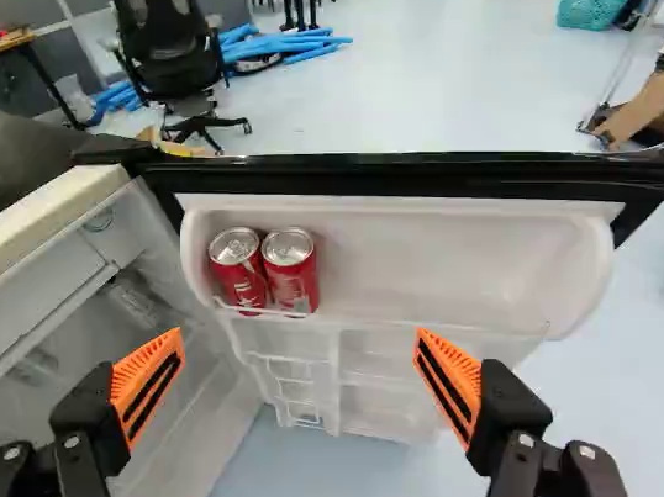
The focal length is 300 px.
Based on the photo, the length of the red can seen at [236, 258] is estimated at 0.3 ft.
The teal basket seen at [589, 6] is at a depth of 8.0 ft.
